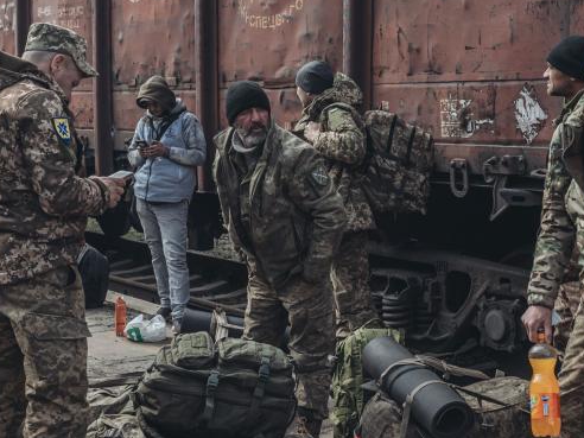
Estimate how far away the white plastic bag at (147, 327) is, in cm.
729.3
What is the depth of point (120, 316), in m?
7.51
